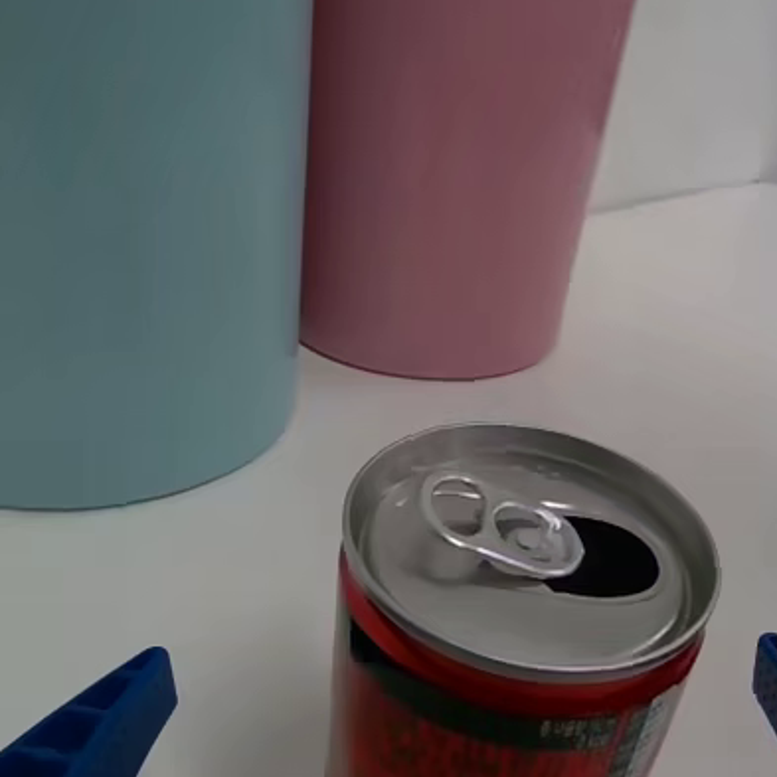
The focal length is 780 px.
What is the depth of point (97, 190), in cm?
20.3
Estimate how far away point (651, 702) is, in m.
0.10
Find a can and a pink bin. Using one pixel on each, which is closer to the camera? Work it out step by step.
Can: pixel (509, 659), depth ≈ 8.8 cm
Pink bin: pixel (473, 16), depth ≈ 27.3 cm
Comparison: 8.8 < 27.3
Answer: can
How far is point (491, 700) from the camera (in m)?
0.09
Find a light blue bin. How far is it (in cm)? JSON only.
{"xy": [157, 12], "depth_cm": 18.9}
